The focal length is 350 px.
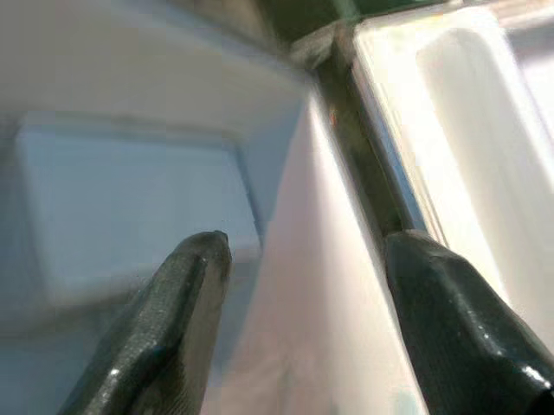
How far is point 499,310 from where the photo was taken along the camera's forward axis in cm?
6.1

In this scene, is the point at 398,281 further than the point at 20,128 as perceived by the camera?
No

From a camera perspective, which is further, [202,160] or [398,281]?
[202,160]

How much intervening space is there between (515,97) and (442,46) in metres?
0.062

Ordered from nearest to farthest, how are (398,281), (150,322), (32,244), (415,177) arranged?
(150,322) → (398,281) → (32,244) → (415,177)

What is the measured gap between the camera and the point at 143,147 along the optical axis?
0.272m

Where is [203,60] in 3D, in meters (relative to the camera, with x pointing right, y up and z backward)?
(-0.052, 0.100, -0.238)

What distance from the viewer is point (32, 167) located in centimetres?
20.8

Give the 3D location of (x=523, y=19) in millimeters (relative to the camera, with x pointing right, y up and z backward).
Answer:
(193, 151, -280)

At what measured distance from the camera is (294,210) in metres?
0.327

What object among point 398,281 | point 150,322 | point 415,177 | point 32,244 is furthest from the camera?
point 415,177

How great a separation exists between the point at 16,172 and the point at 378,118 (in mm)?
250

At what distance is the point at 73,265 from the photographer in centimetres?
20.9

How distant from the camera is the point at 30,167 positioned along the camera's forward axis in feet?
0.680

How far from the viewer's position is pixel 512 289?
0.797 feet

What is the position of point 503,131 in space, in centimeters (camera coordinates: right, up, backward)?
(14.3, 4.9, -22.6)

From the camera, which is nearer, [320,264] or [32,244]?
[32,244]

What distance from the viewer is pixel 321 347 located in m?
0.317

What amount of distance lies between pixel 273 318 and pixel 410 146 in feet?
0.662

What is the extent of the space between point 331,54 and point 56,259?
256 mm

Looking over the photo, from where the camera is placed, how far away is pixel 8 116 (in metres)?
0.217

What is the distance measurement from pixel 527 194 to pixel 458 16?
129 mm

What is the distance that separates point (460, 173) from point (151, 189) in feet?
0.736
